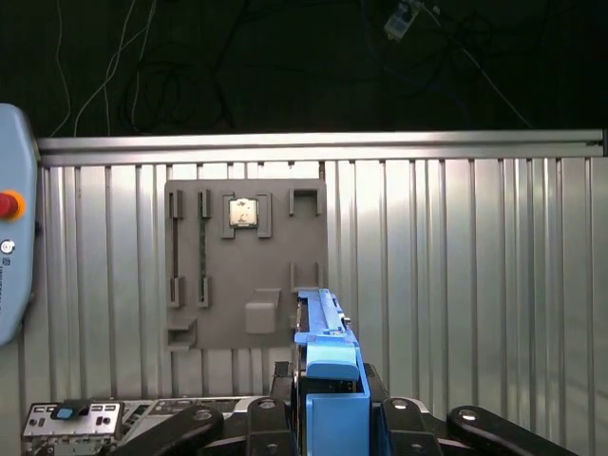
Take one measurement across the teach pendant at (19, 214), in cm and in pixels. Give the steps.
Actual size: about 27.1 cm
Edges: (19, 109), (19, 329)
Apparent size = 329 - 109 = 220 px
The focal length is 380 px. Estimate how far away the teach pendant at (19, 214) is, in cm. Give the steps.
Depth = focal length * actual size / apparent size = 380 * 27.1 / 220 = 46.8 cm
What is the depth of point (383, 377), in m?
0.50
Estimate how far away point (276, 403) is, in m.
0.11
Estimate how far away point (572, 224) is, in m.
0.50
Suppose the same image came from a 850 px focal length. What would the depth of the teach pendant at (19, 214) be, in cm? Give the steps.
Depth = focal length * actual size / apparent size = 850 * 27.1 / 220 = 104.7 cm
